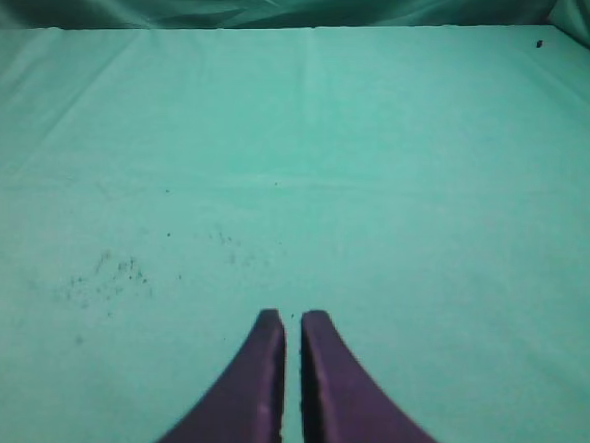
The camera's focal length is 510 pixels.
i need the depth for the spot at (235, 18)
Maybe 704 mm.
Compare the depth of the spot at (538, 148) and the spot at (119, 328); which is closer to the camera?
The spot at (119, 328) is nearer.
How far is it from the spot at (235, 18) over to the spot at (119, 328)?
I get 533 mm.
